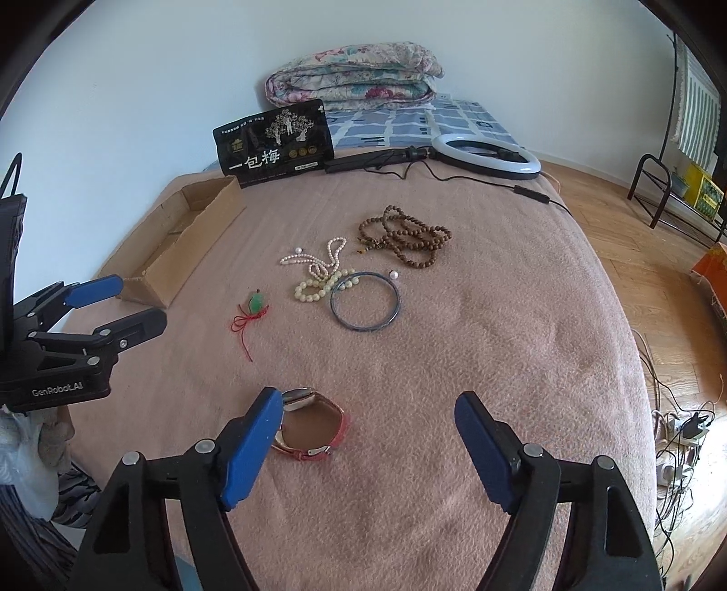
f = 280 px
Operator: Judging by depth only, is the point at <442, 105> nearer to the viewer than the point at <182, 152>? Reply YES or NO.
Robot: NO
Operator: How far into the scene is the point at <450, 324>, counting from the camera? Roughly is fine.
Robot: Approx. 26 centimetres
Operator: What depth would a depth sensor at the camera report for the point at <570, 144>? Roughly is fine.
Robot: Approx. 115 centimetres
